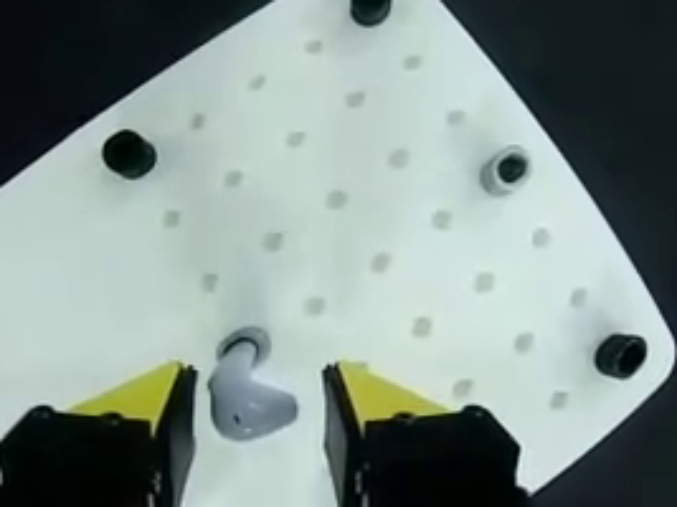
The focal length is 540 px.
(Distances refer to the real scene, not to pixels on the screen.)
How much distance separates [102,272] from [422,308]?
0.086 metres

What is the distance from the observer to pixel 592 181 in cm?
14.6

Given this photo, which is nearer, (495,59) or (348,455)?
(348,455)

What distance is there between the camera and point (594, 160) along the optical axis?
0.481 ft

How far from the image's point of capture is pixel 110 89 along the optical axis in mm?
149

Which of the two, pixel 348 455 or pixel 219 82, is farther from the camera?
pixel 219 82

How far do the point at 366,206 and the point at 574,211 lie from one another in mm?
59

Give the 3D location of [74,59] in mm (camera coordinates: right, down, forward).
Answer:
(-85, -61, 150)

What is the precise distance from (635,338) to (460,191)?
0.063m

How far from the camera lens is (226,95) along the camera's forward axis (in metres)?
0.142

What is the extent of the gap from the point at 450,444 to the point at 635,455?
0.310 ft

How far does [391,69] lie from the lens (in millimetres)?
143

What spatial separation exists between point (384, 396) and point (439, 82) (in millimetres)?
88

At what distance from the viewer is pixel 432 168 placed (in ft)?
0.461

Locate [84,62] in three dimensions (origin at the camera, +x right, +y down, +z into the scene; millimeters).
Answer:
(-81, -60, 150)

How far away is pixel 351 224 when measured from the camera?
139 millimetres

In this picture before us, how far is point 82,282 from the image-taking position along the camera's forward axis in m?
0.138

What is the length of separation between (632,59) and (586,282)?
3.00 inches

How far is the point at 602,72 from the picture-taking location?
0.488 ft

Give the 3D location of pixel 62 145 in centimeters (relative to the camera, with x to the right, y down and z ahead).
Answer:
(-8.1, -3.0, 14.1)

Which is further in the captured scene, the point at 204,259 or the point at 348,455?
the point at 204,259
